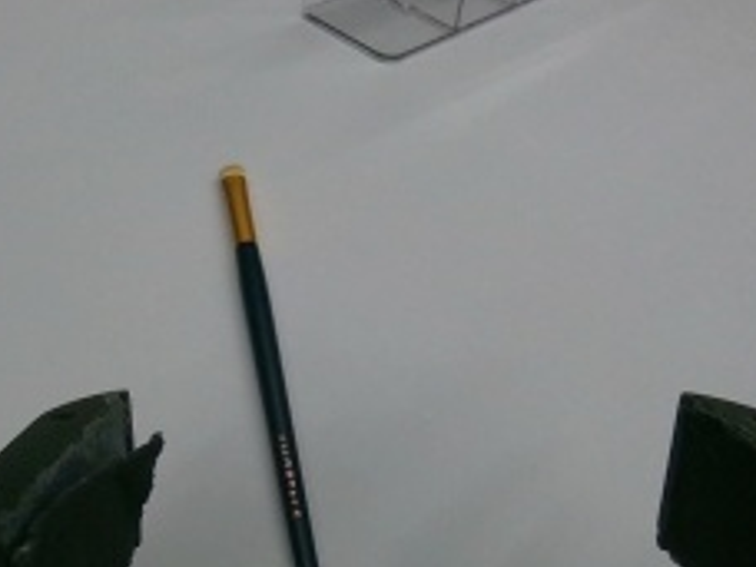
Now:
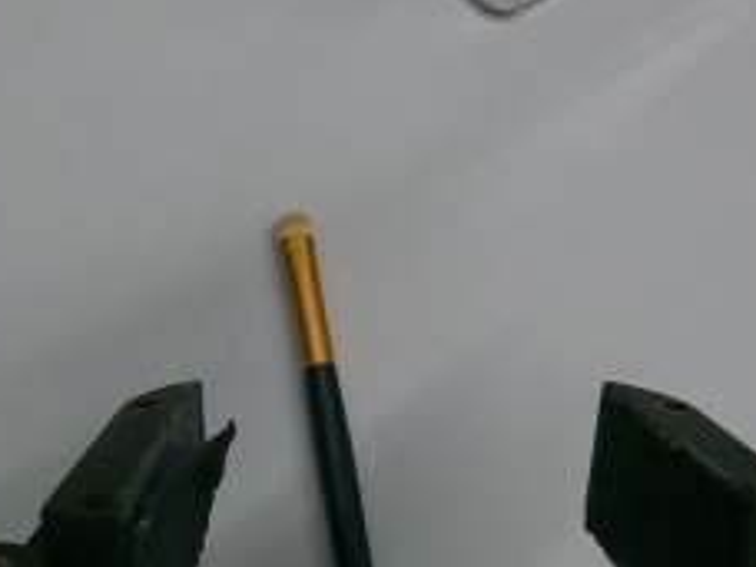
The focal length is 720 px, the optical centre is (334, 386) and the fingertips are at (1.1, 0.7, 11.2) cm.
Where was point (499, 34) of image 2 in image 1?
[389, 72]
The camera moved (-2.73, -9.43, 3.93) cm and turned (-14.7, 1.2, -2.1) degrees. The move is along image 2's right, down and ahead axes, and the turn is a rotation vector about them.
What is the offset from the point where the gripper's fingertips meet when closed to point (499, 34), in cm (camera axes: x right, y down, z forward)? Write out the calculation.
Same point in image 1: (389, 72)
Lens distortion: small
With the camera's turn undone = (389, 72) rotated by (14.7, -1.2, 2.1) degrees = (399, -178)
Parallax in y = -178 − 34 = -212 px
Pixels from centre = -178 − 386 = -564 px
Depth = (focal length × move down − pixels from centre × move ahead) ÷ parallax = (720 × (-9.43) − (-564) × 3.93) ÷ (-212) = (-6789.6 − (-2216.52)) ÷ (-212) = -4573.08 ÷ (-212) = 21.6 cm
Right of the camera = (x − centre x) × depth ÷ focal length = (499 − 334) × 21.6 ÷ 720 = 5.0 cm
Down from the camera = (y − centre y) × depth ÷ focal length = (34 − 386) × 21.6 ÷ 720 = -10.6 cm
From the fingertips = (right, down, depth) − fingertips = (5.0, -10.6, 21.6) − (1.1, 0.7, 11.2) = (3.9, -11.3, 10.4) cm
Between the fingers? no
